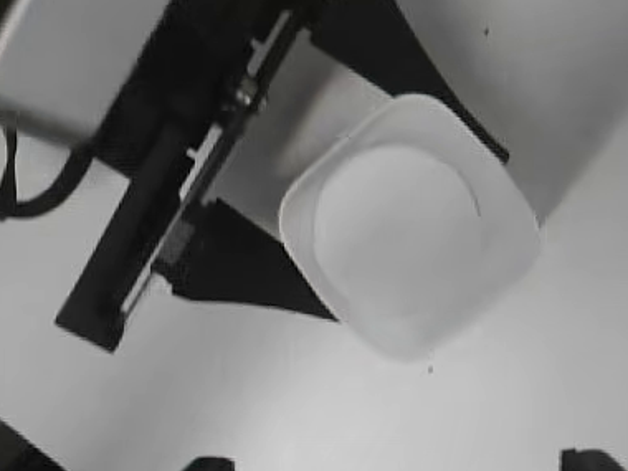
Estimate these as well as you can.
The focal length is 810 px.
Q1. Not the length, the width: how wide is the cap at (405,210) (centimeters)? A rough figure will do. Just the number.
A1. 5

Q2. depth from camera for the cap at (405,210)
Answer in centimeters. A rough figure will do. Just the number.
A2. 18

